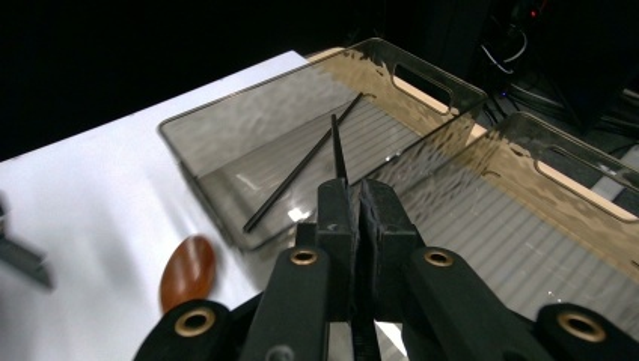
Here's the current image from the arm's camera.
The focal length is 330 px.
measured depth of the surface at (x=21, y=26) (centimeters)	47.6
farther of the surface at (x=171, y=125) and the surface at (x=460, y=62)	surface at (x=460, y=62)
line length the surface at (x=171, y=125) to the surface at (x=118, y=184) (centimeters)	10.9
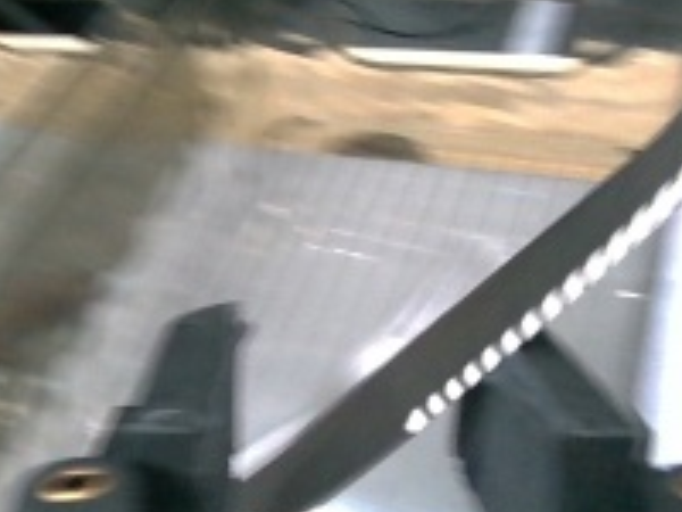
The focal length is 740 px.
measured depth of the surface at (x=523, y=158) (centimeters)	28.0
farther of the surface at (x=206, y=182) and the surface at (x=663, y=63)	surface at (x=206, y=182)
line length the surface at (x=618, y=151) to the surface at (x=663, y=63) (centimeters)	3.4
